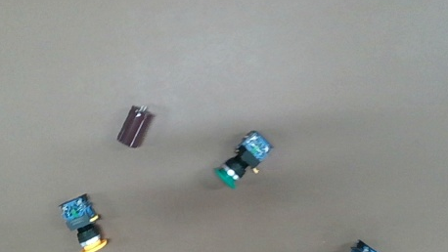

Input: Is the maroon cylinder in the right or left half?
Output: left
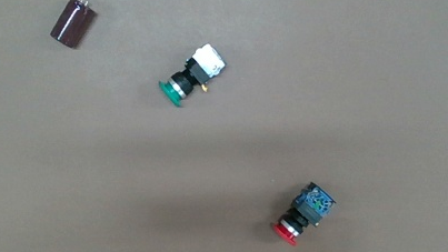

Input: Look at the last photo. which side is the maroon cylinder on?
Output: left
